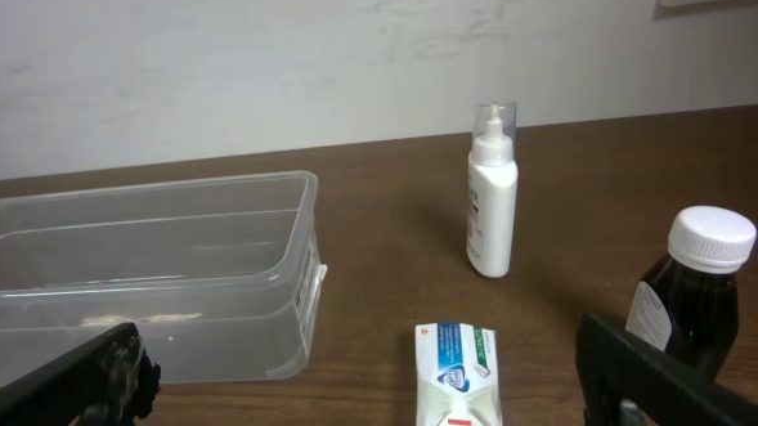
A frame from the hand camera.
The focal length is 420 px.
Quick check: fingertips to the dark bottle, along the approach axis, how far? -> I'd say 95mm.
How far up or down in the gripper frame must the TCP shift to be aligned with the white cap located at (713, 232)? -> The up/down offset of the white cap located at (713, 232) from the tool axis, in the gripper's frame, is 25mm down.
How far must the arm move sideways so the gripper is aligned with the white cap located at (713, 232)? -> For the white cap located at (713, 232): 172mm to the right.
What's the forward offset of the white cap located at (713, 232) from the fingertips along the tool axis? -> Something like 96mm.
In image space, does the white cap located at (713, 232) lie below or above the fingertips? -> In the picture, the white cap located at (713, 232) is above the fingertips.
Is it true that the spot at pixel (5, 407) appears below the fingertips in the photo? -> Yes.
